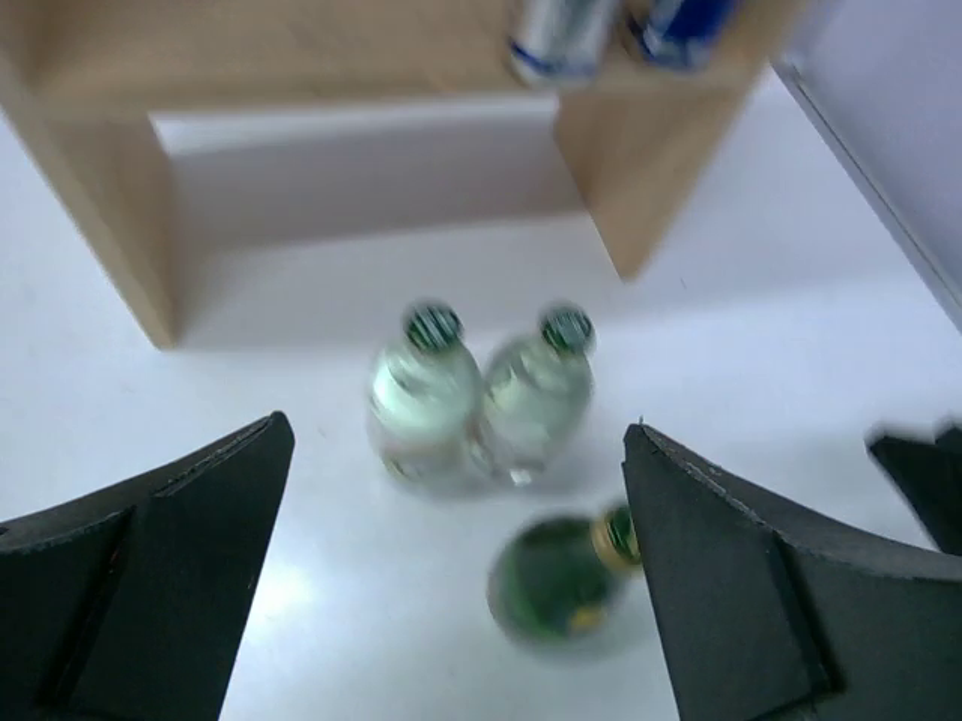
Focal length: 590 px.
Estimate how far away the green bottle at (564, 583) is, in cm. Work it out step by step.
Actual size ≈ 6.0 cm
Edges: (551, 516), (576, 637)
Apparent size = √((576 − 551)² + (637 − 516)²) = 124 px
Depth = focal length × actual size / apparent size = 590 × 6.0 / 124 = 28.5 cm
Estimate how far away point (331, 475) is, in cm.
40.7
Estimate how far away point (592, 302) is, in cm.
51.4
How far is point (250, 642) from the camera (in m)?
0.35
